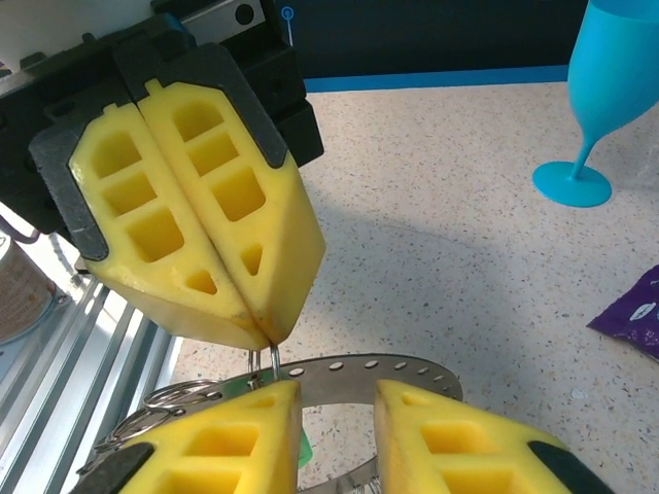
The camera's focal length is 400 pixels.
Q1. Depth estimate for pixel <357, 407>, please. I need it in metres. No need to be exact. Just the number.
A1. 0.27

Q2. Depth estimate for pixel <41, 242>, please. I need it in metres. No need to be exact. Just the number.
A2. 0.40

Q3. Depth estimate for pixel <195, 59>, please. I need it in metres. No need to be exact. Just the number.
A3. 0.10

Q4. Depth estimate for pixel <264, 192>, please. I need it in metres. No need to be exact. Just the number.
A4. 0.09

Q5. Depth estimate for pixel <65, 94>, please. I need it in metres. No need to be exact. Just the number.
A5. 0.10

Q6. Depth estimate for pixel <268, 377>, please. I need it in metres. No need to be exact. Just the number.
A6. 0.10

